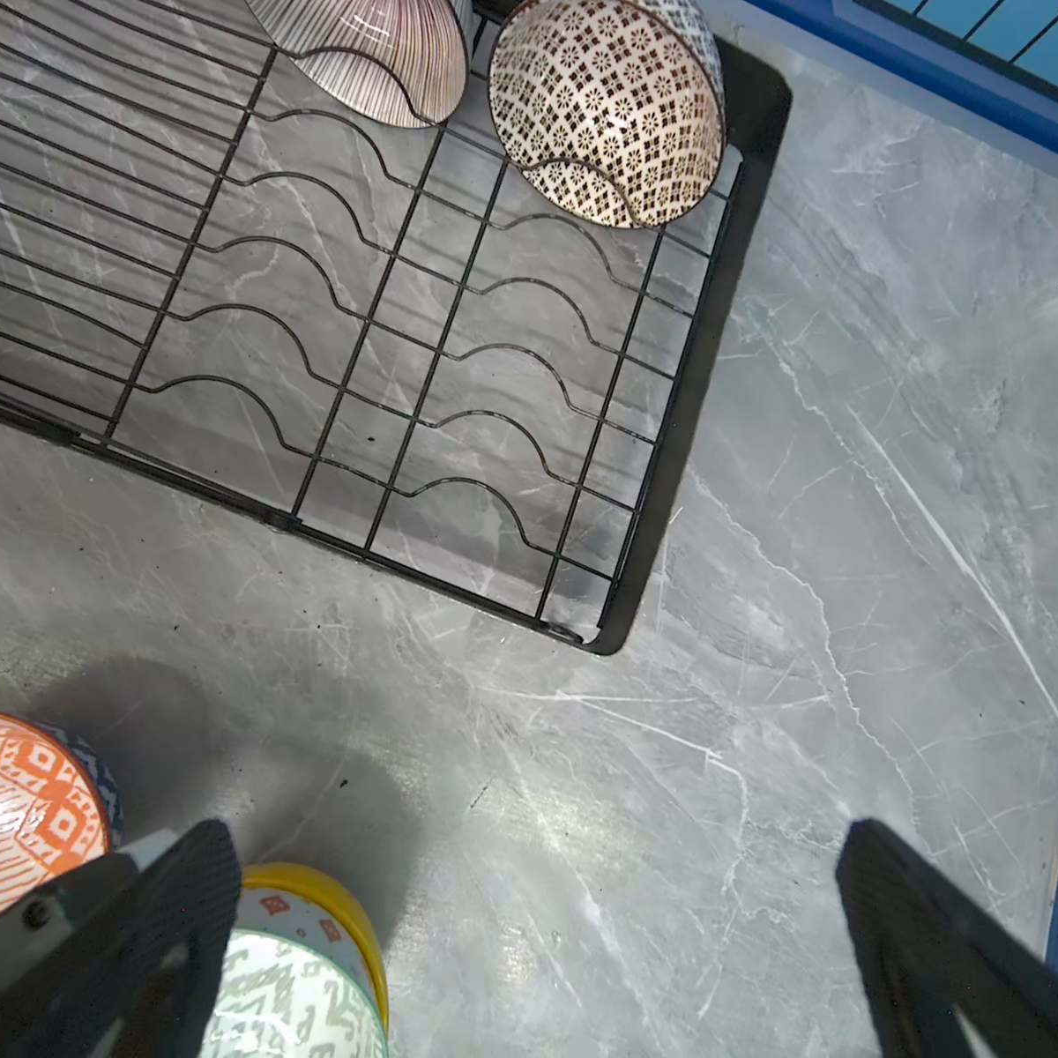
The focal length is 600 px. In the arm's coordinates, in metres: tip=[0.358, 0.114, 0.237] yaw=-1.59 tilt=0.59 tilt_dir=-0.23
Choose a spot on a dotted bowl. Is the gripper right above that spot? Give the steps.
Dotted bowl: at (607, 111)
Spot straight below the gripper: (482, 663)
Error right in the image: about 0.059 m
Error up in the image: about 0.264 m
Image right, in the arm's axes = (cos(yaw), sin(yaw)) = (cos(-1.59), sin(-1.59)) = (-0.019, -1.000)
Image up, in the arm's axes = (-sin(yaw), cos(yaw)) = (1.000, -0.019)
Move = error right * image right + error up * image up = 0.059 * (-0.019, -1.000) + 0.264 * (1.000, -0.019) = (0.263, -0.064) m
Target = tip + move = (0.358, 0.114) + (0.263, -0.064) = (0.621, 0.050) m
Distance to move = sqrt(0.263^2 + (-0.064)^2) = 0.271 m
Lined up (within 0.02 m)? 0.271 >= 0.02, so no
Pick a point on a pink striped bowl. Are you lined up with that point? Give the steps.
Pink striped bowl: at (373, 55)
Spot straight below the gripper: (482, 663)
Error right in the image: about -0.061 m
Error up in the image: about 0.297 m
Image right, in the arm's axes = (cos(yaw), sin(yaw)) = (cos(-1.59), sin(-1.59)) = (-0.019, -1.000)
Image up, in the arm's axes = (-sin(yaw), cos(yaw)) = (1.000, -0.019)
Move = error right * image right + error up * image up = -0.061 * (-0.019, -1.000) + 0.297 * (1.000, -0.019) = (0.298, 0.055) m
Target = tip + move = (0.358, 0.114) + (0.298, 0.055) = (0.656, 0.169) m
Distance to move = sqrt(0.298^2 + 0.055^2) = 0.303 m
Lined up (within 0.02 m)? 0.303 >= 0.02, so no
